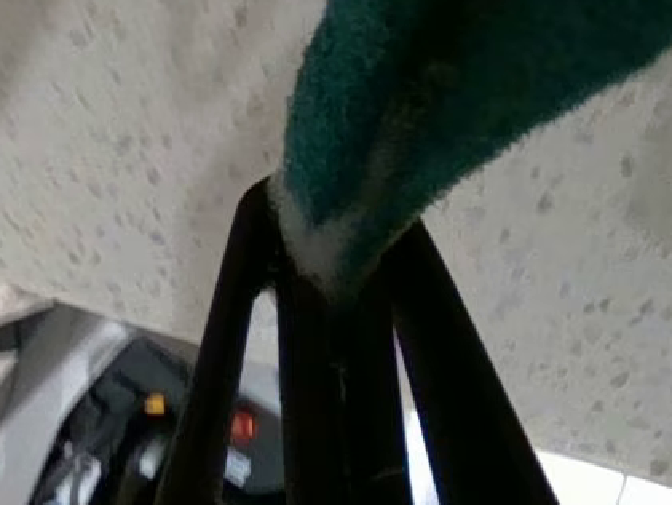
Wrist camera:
4.4 inches: is the surface at (35, 40) farther than that from the camera? Answer yes or no.
=> yes
Between the surface at (35, 40) and the surface at (35, 101), how far is it? Answer in inches. Leave out the unit.
=> 0.6
In terms of distance to the camera, which is greater: the surface at (551, 353) or the surface at (94, 337)?
=> surface at (94, 337)
